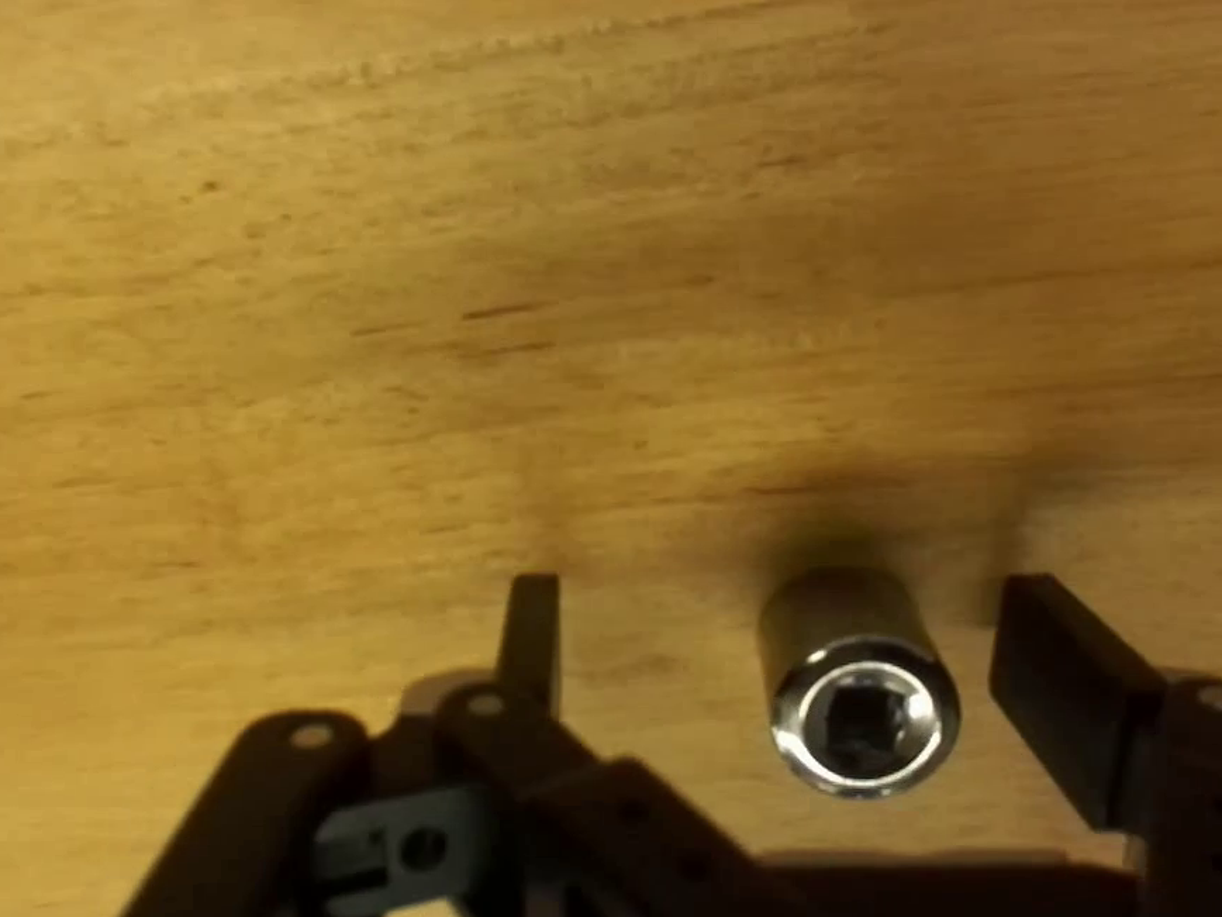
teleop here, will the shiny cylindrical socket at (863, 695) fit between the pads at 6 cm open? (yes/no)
Yes

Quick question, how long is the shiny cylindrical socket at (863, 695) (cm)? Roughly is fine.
4 cm

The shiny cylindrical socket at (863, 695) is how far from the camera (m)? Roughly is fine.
0.15 m

